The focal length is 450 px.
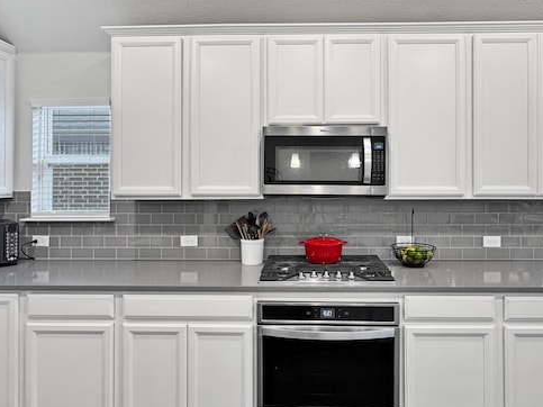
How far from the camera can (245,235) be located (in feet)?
10.2

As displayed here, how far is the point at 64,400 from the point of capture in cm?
266

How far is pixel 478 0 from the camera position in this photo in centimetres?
276

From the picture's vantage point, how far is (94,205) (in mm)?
3439

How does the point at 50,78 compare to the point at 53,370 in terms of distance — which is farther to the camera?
the point at 50,78

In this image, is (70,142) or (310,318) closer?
(310,318)

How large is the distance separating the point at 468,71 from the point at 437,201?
36.7 inches

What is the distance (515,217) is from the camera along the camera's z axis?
3.15 m

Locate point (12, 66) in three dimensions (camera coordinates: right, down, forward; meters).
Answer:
(-1.87, -0.99, 3.28)

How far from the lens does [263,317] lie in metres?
2.54

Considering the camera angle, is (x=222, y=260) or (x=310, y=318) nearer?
(x=310, y=318)

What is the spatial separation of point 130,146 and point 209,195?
1.95 ft

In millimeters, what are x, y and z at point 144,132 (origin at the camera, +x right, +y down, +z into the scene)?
(-816, -463, 2905)

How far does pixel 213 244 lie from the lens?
331cm

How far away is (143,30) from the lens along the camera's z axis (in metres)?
2.87

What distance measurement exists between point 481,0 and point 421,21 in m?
0.39

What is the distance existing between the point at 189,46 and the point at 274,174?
1.00 metres

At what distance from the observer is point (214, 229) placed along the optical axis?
3.31 metres

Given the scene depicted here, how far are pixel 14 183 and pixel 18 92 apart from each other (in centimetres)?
68

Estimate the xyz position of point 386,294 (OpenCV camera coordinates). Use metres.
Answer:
(0.64, 0.50, 2.50)

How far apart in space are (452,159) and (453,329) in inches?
40.7
